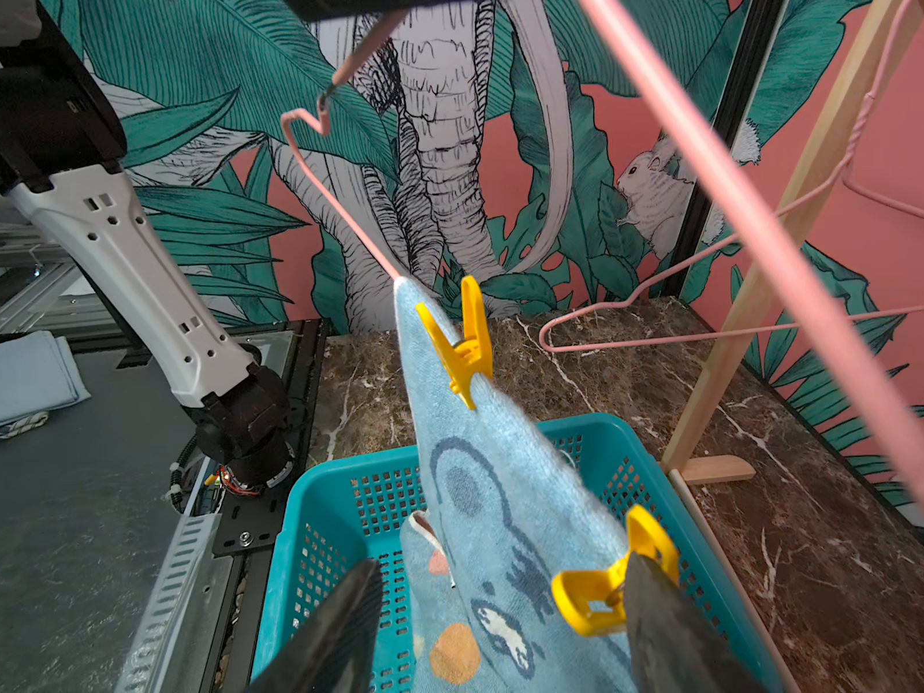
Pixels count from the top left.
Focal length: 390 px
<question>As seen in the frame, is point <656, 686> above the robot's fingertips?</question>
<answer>Nope.</answer>
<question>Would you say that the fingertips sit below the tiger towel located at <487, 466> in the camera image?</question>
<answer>Yep.</answer>
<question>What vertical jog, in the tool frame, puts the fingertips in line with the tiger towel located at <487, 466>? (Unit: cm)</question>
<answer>The gripper's vertical error to the tiger towel located at <487, 466>, expressed in its own frame, is 2.8 centimeters down.</answer>
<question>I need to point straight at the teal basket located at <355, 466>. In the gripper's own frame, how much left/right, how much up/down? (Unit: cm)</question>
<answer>To line the gripper up with the teal basket located at <355, 466> in its own frame, it should move 14.0 centimeters left and 17.2 centimeters down.</answer>
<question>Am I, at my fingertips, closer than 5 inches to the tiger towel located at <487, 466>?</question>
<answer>Yep</answer>
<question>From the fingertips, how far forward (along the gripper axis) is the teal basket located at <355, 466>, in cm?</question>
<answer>The teal basket located at <355, 466> is 23.1 centimeters ahead.</answer>
